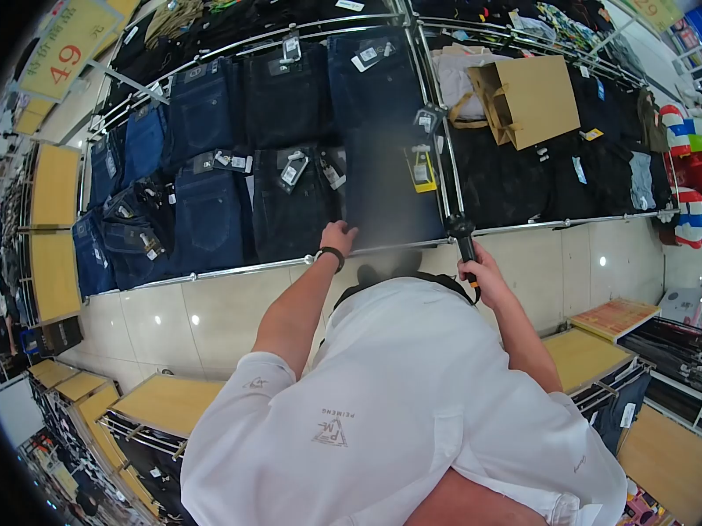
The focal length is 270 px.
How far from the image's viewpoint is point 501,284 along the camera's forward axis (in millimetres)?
455

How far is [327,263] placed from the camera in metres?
0.57

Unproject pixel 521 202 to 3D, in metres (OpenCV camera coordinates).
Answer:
(0.506, -0.181, 0.679)

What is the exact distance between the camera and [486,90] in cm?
59.2

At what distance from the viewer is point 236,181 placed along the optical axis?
2.333 feet

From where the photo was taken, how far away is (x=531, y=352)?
38.0 cm

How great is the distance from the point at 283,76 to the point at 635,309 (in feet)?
8.02

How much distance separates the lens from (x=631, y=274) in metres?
1.52

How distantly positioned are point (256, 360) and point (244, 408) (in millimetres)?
96

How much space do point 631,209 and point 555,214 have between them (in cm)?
48.3

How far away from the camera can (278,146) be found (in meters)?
0.70

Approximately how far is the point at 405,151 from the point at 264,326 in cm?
51.1

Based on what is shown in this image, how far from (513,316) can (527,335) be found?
0.148 ft

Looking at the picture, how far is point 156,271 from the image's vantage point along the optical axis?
2.354ft

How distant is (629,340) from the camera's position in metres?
0.88

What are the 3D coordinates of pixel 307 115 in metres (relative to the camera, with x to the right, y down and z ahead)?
(-0.133, -0.416, 0.682)

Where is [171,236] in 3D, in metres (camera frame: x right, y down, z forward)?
(-0.594, -0.081, 0.744)

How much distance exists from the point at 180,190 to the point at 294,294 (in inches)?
23.05
